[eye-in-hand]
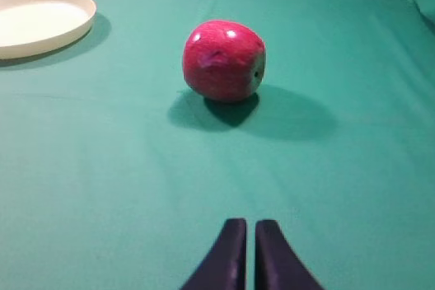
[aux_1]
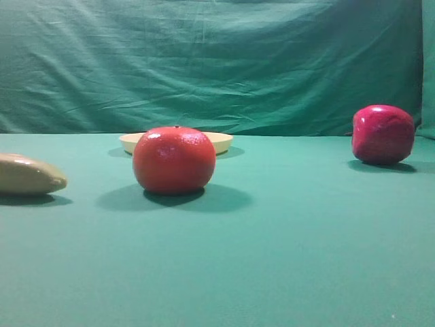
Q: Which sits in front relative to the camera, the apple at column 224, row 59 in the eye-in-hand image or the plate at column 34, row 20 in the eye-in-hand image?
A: The apple.
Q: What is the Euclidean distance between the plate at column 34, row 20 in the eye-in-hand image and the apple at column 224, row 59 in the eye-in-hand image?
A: 333 mm.
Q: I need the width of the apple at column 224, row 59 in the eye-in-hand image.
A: 79 mm.
